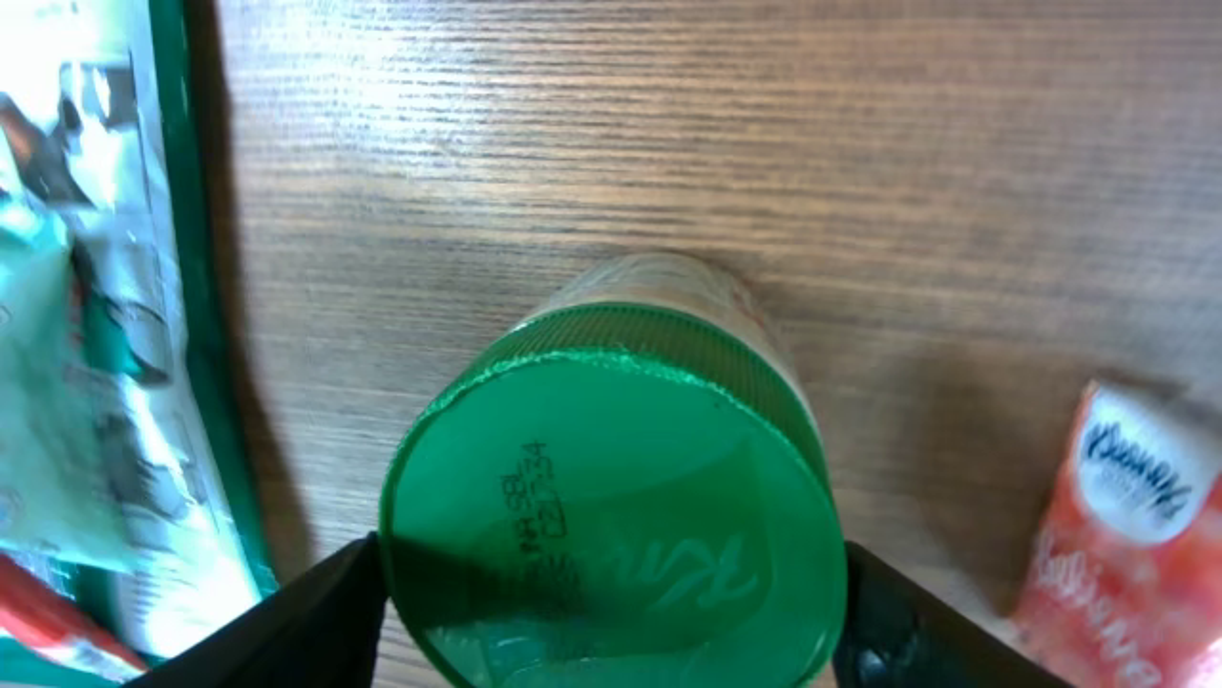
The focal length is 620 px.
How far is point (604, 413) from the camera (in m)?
0.074
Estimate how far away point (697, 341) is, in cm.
8.2
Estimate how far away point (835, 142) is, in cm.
14.1
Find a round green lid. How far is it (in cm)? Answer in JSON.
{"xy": [613, 545], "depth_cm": 8.0}
